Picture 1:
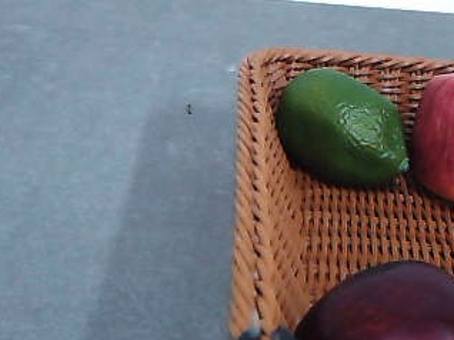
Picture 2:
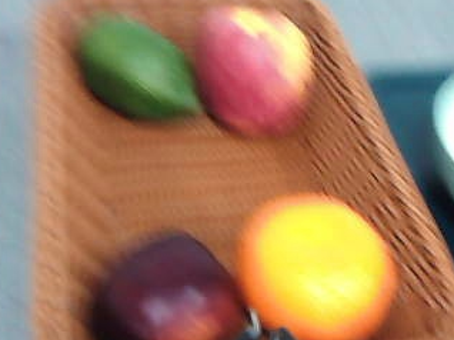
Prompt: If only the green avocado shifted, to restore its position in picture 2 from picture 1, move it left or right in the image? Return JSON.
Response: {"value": "left"}

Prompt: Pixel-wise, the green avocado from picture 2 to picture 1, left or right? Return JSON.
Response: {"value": "right"}

